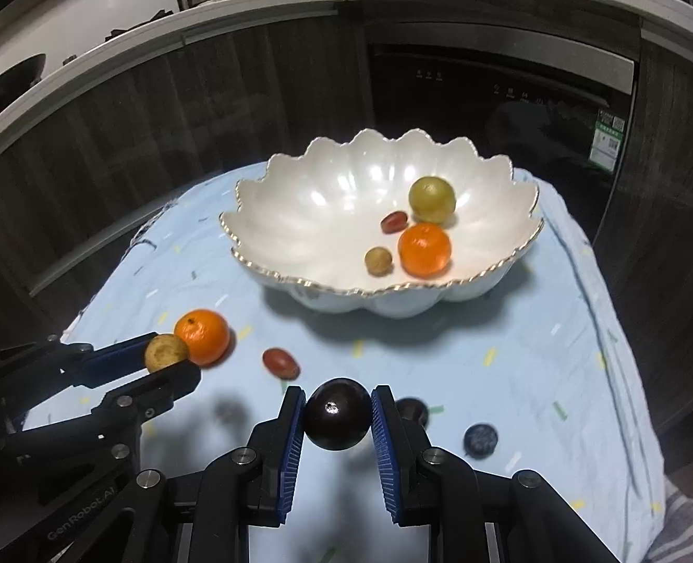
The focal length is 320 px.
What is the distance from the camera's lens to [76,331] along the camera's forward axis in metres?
0.267

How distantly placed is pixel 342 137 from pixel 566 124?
0.568 meters

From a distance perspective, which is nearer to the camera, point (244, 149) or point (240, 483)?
point (240, 483)

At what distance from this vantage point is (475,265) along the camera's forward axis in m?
0.257

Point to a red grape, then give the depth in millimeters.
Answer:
[280,363], 213 millimeters

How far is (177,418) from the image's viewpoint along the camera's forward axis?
0.644 feet

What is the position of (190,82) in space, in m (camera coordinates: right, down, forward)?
(-0.314, -0.419, 0.510)

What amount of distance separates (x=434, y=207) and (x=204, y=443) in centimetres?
27.7

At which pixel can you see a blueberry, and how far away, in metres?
(479, 440), 0.155 metres

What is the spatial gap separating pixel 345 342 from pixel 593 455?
0.648 ft

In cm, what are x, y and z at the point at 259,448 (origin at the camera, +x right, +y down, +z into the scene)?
(-2.4, 4.6, 7.9)

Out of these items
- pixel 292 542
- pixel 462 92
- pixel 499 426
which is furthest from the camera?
pixel 462 92

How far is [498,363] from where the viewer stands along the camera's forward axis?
0.661ft

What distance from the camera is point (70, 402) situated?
20.4 centimetres

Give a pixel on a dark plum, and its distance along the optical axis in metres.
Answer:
(337, 420), 0.103 metres

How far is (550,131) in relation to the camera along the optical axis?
0.378m

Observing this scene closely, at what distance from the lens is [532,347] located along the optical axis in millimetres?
204

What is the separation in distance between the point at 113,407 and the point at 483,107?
0.614m

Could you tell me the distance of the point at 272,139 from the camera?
0.696 metres

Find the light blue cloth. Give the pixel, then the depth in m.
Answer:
(514, 367), 0.197 m

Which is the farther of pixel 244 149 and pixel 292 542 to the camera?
pixel 244 149
